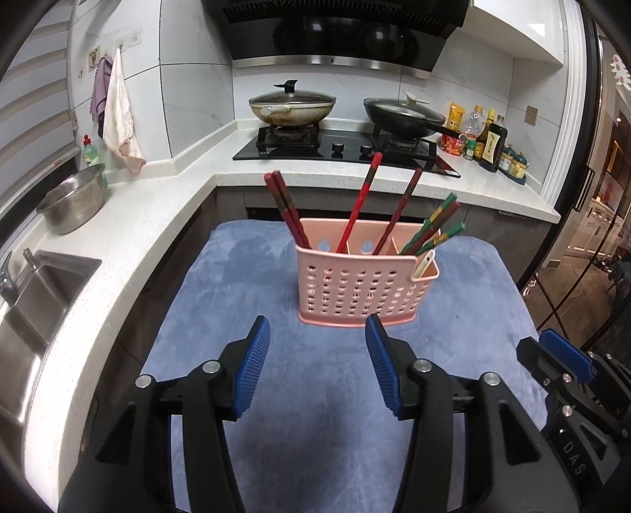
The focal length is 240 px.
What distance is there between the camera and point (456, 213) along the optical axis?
2.236ft

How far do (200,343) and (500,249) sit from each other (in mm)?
1021

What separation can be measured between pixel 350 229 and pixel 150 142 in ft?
2.22

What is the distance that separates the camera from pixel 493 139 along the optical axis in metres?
0.74

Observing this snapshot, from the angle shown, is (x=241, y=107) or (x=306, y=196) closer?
(x=306, y=196)

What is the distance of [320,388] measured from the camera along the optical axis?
0.917 ft

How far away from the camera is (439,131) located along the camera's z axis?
1.939ft

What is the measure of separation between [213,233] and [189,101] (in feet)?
1.66

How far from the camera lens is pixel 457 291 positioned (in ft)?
1.31

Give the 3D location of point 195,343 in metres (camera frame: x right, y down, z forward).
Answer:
(-0.181, 0.130, 0.314)

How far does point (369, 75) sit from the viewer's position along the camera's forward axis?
2.829ft

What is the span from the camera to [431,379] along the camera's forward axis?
67 millimetres

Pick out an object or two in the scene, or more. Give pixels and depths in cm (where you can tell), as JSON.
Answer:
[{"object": "steel bowl", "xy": [73, 203]}, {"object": "white L-shaped kitchen counter", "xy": [130, 221], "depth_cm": 44.2}, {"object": "pink perforated utensil holder", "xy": [354, 290], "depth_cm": 29.4}, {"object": "single red chopstick", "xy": [360, 197], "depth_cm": 28.2}, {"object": "white spoon", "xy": [423, 263], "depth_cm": 31.1}, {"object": "dark red chopstick", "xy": [400, 205]}]

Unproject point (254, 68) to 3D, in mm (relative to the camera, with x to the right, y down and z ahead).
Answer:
(-284, -872, 849)

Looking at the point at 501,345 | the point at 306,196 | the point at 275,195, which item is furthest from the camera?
the point at 306,196

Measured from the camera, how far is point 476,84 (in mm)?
791

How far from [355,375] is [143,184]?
0.76 meters

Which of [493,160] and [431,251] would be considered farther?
[493,160]
